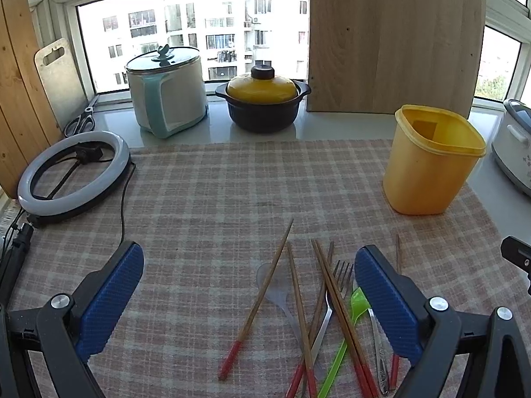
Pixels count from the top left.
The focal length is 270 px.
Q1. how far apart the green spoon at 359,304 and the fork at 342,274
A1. 0.050 m

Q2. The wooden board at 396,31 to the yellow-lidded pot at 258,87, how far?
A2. 0.375 m

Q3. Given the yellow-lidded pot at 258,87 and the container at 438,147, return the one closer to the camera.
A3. the container

